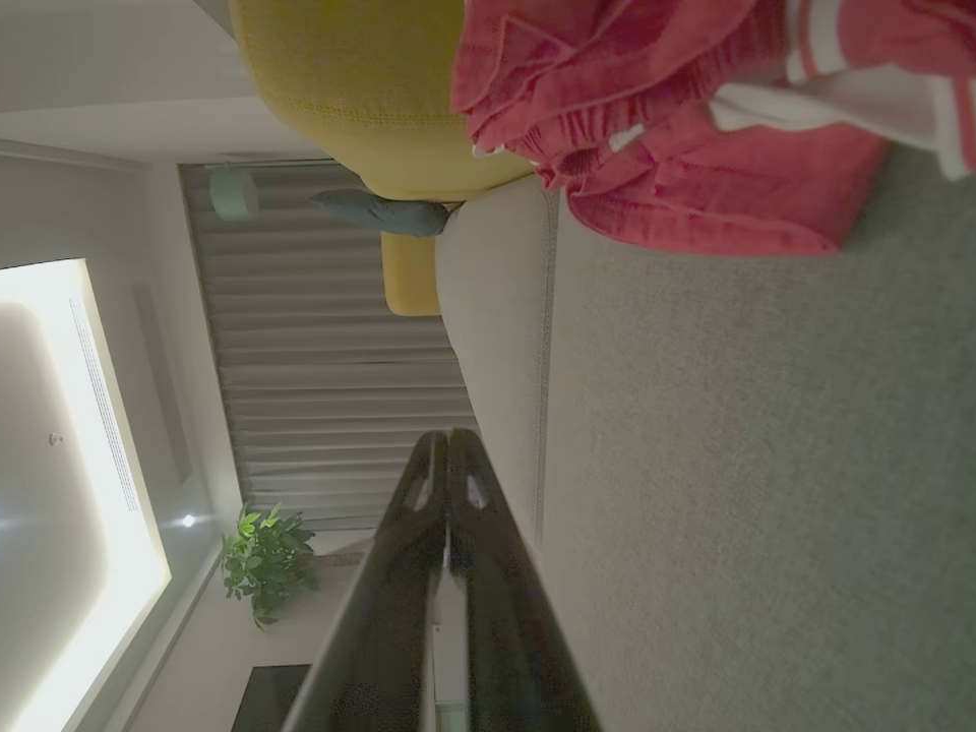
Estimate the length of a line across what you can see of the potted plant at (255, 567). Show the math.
Physical span ~ 69.8 cm
Endpoints: (227, 592), (302, 528)
Apparent span = sqrt((302 - 227)**2 + (592 - 528)**2) = 99 px
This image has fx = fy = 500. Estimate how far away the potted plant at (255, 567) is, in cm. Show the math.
Depth = focal length * physical span / apparent span = 500 * 69.8 / 99 = 352.5 cm
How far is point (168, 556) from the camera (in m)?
3.73
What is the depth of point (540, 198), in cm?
61.9
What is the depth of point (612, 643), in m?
0.29
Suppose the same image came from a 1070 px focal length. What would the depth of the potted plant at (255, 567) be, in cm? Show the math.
Depth = focal length * physical span / apparent span = 1070 * 69.8 / 99 = 754.4 cm
